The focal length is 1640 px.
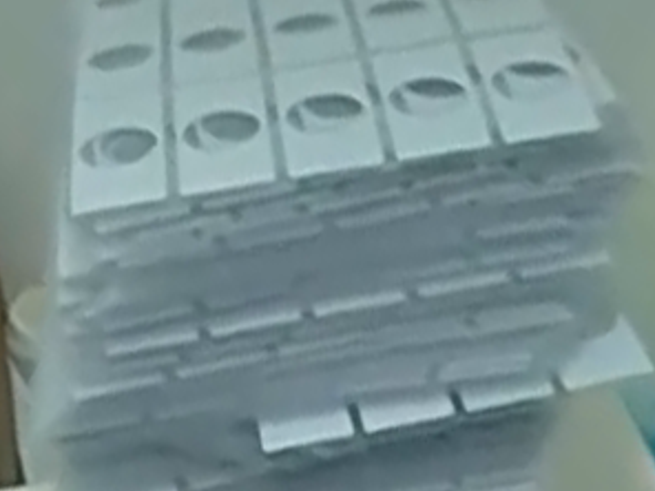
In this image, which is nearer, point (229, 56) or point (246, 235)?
point (246, 235)

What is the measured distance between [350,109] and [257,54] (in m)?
0.10

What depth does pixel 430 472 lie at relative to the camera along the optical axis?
78.3 cm

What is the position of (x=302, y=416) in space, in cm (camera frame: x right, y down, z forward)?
(-1.2, 7.9, 75.2)

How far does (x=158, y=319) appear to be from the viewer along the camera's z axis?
727 mm

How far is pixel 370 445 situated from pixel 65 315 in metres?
0.15

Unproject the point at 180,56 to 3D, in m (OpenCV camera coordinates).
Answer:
(-0.074, -0.095, 0.834)

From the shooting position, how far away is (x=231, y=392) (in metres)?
0.75

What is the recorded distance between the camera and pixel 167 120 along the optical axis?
0.76 metres

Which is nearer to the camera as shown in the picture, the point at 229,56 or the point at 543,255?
the point at 543,255

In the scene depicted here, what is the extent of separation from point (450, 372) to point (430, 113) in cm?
11.8

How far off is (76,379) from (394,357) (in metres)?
0.14

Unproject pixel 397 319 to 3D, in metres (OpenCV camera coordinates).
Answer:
(0.031, 0.033, 0.737)

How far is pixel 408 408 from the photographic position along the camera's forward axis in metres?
0.75

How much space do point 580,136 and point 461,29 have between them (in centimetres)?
12.0

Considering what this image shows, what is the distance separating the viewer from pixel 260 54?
0.83 metres

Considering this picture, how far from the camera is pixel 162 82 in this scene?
31.87 inches

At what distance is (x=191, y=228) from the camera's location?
2.340 feet

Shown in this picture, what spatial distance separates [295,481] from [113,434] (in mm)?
91

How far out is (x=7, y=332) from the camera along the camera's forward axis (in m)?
2.23
